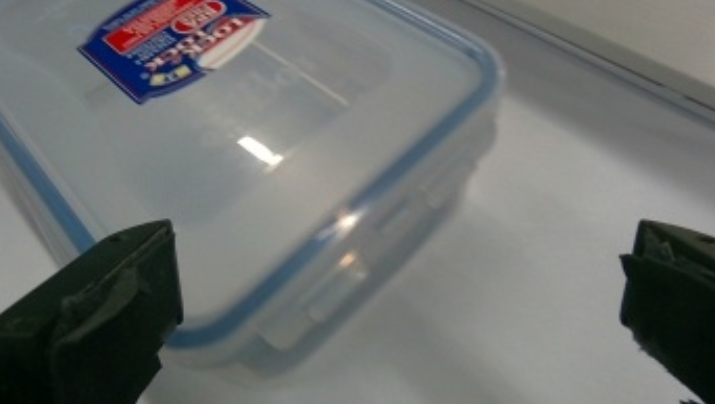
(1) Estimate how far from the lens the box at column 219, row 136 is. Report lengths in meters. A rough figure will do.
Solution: Somewhere near 0.13 m.
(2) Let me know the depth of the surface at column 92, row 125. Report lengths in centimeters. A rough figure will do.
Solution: It's roughly 14 cm from the lens.
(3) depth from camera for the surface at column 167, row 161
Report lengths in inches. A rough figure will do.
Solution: Estimated at 5 in.
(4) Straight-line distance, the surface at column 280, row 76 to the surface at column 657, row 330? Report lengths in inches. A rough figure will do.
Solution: That's roughly 5 in.
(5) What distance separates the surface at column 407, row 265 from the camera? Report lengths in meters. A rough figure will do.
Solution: It's 0.17 m away.
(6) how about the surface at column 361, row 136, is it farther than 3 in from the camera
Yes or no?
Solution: yes
